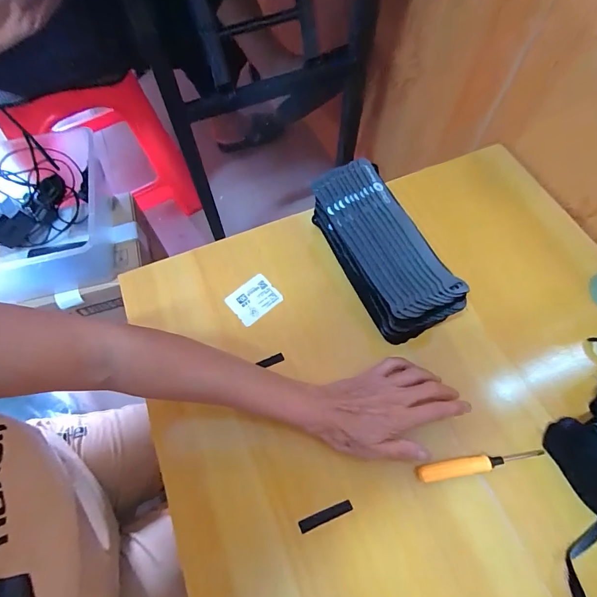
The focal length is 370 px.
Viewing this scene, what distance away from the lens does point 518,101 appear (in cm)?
56.7

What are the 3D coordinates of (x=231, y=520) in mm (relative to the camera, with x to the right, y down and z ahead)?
(-72, 235, 400)

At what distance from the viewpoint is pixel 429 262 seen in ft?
1.314

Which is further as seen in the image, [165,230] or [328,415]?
[165,230]

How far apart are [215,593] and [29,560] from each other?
20.7 centimetres

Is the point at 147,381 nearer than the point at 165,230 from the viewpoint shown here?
Yes

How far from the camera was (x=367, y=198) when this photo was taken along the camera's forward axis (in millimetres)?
430

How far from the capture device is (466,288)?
385 mm

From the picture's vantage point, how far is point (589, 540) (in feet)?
1.188

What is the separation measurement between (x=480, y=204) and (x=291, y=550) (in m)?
0.495

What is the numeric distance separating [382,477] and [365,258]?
23.3cm

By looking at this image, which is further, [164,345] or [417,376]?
[417,376]

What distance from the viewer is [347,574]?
0.363 metres

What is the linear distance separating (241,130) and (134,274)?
0.921 m

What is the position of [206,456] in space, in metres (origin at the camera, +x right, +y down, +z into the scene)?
(-0.110, 0.187, 0.443)

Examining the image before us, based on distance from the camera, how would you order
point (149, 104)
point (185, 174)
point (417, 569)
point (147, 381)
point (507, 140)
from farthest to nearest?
point (185, 174), point (149, 104), point (507, 140), point (417, 569), point (147, 381)

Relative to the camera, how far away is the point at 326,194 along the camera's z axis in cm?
44.0

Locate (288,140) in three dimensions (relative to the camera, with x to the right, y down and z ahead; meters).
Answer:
(-0.035, -0.538, 1.229)

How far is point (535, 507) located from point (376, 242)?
304 mm

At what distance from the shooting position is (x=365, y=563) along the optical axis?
1.202ft

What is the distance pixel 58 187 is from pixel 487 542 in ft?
3.016

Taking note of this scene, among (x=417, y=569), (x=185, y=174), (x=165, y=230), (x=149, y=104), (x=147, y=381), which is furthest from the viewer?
(x=165, y=230)

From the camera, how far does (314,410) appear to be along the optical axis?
367 mm
